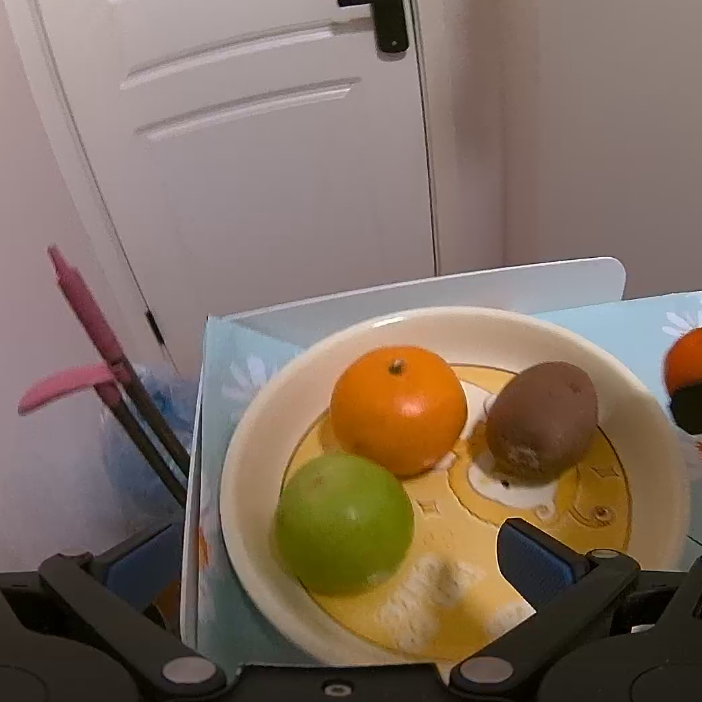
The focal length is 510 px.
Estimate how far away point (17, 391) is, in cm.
74.6
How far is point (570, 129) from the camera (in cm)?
74.9
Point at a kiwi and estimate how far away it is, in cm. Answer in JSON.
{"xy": [542, 422], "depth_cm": 20.3}
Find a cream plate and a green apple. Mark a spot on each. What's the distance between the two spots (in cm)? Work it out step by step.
Cream plate: at (663, 430), depth ~ 19.6 cm
Green apple: at (343, 522), depth ~ 17.6 cm
Difference in the image plane ~ 14.9 cm
Depth difference = 19.6 - 17.6 = 2.0 cm
Total distance = sqrt(difference in the image plane**2 + depth difference**2) = sqrt(14.9**2 + 2.0**2) = 15.0 cm
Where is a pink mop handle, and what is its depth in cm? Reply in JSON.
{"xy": [88, 315], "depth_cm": 37.4}
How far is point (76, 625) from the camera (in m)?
0.07
